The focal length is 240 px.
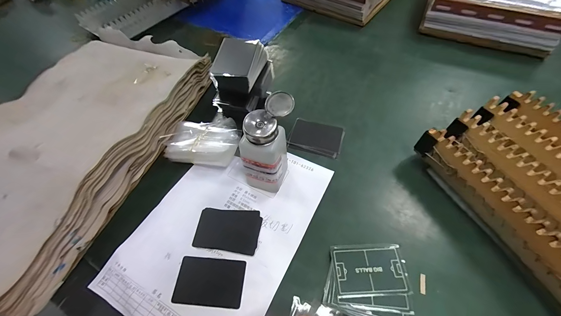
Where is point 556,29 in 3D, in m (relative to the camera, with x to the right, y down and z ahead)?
(0.527, -0.245, 0.461)

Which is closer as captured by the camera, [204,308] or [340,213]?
[204,308]

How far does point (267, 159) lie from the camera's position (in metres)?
0.292

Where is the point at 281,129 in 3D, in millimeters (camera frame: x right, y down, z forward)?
(2, -36, 307)

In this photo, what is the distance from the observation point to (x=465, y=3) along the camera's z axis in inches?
19.48

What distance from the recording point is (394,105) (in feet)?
1.491

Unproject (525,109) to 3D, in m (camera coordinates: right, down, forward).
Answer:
(0.364, -0.072, 0.358)

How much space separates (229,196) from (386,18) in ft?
1.943

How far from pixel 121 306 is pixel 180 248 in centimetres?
8.6

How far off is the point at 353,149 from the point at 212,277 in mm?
298

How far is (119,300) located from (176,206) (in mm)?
126

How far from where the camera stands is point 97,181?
0.317 m

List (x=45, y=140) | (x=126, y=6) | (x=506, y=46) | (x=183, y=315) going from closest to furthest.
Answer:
(x=183, y=315) → (x=45, y=140) → (x=506, y=46) → (x=126, y=6)

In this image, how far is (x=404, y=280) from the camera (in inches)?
11.39

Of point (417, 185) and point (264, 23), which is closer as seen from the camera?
point (417, 185)

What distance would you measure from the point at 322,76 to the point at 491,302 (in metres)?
0.436

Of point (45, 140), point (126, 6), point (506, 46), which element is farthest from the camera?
point (126, 6)

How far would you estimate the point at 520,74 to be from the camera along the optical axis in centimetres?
49.0

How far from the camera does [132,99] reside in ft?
1.364

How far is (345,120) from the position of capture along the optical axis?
0.442 metres

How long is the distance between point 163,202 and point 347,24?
590 mm

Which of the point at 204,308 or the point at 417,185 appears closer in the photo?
the point at 204,308

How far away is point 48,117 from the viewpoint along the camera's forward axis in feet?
1.230
